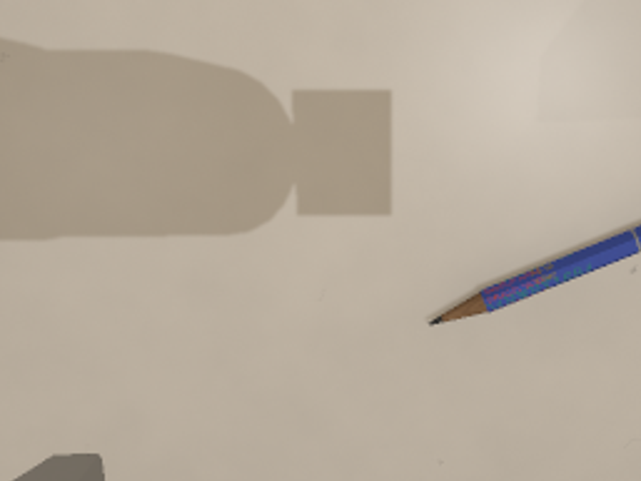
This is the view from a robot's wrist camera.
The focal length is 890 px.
Question: How far does the pencil at (614, 247) lie from the point of view of this shot?
a. 51.9 cm
b. 22.9 cm
c. 34.5 cm
d. 78.2 cm
Answer: c

Question: How far does the spot at (549, 76) lie from the point of view of this shot?
a. 74.1 cm
b. 33.8 cm
Answer: b

Question: How far does the spot at (475, 58) lie from the point of view of this shot?
a. 33.8 cm
b. 71.1 cm
c. 16.0 cm
d. 7.6 cm
Answer: a

Question: How far does the spot at (315, 130) lie from the point of view of this shot?
a. 68.6 cm
b. 17.7 cm
c. 34.9 cm
d. 135.1 cm
Answer: c

